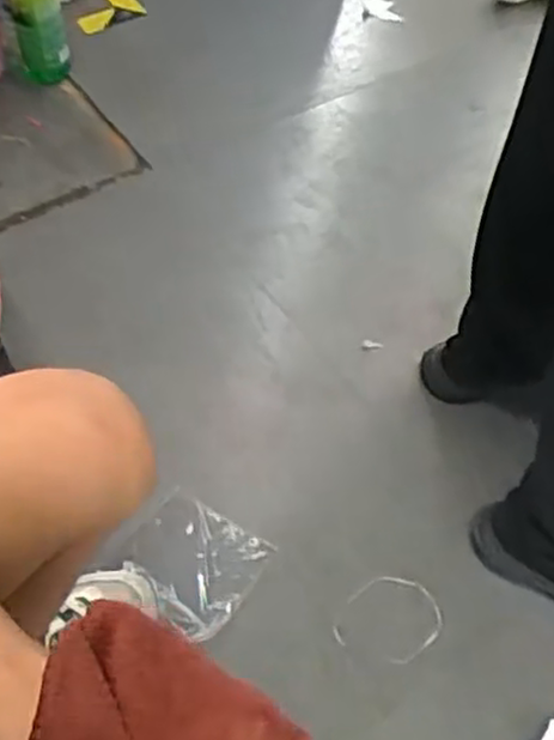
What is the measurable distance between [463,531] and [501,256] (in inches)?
12.78

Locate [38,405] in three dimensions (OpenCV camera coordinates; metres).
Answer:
(-0.123, 0.018, 0.430)

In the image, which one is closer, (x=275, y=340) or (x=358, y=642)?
(x=358, y=642)

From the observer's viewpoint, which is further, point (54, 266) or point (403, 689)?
point (54, 266)

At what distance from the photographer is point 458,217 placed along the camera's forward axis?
124.1 centimetres

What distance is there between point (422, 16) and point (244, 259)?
72.2 cm

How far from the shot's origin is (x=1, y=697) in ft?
0.99

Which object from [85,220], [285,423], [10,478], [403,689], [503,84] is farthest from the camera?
[503,84]

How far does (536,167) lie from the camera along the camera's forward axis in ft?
3.05

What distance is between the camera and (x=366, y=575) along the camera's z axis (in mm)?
947

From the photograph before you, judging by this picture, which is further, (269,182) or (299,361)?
(269,182)

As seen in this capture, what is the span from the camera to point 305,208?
1.23 m

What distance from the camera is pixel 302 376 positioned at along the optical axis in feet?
3.55

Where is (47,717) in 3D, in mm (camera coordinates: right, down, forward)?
(-75, 113, 272)

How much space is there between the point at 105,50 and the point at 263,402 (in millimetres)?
769

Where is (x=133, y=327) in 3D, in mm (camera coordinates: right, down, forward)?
(-186, -55, 1084)

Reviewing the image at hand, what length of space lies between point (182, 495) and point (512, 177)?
1.691 feet

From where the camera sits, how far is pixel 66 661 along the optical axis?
280 millimetres

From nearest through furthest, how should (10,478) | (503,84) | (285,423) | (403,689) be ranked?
1. (10,478)
2. (403,689)
3. (285,423)
4. (503,84)

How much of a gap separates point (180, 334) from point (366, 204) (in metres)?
0.37

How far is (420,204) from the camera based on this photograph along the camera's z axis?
1255 mm

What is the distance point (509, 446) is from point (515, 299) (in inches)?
6.97

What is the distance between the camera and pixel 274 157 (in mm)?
1305
